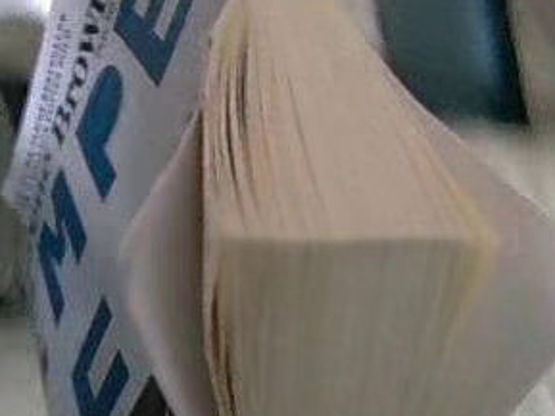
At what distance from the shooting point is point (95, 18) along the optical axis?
0.516ft

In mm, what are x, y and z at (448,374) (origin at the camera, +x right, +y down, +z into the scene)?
(14, 14, 64)

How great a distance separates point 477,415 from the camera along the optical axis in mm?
66

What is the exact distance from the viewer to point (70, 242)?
16.3 centimetres

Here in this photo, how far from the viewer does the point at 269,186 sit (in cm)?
6.3

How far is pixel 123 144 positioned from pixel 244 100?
77 mm

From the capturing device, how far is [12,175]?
0.613ft

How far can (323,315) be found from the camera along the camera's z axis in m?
0.060

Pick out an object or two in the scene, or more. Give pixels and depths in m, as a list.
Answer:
- paperback book [327,284]: 0.059 m

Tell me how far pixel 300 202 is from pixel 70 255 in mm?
111

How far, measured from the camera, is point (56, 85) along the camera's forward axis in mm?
172

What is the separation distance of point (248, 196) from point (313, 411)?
0.018 m

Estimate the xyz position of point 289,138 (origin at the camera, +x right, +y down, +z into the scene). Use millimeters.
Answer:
(1, -6, 69)

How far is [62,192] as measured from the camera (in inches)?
6.58
